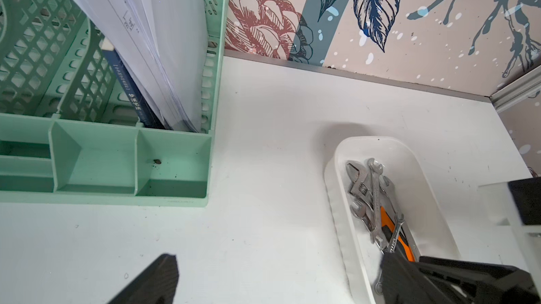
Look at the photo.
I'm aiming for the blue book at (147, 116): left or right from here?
Left.

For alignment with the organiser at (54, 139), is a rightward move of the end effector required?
Nope.

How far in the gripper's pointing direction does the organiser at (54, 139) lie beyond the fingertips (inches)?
~6.0 in.

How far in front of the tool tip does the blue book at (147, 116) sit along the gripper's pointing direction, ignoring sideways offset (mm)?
~180 mm.

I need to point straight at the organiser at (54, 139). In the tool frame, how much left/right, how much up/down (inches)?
Left 9.5 in / down 1.1 in.

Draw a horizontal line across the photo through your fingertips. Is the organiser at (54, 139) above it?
Yep.

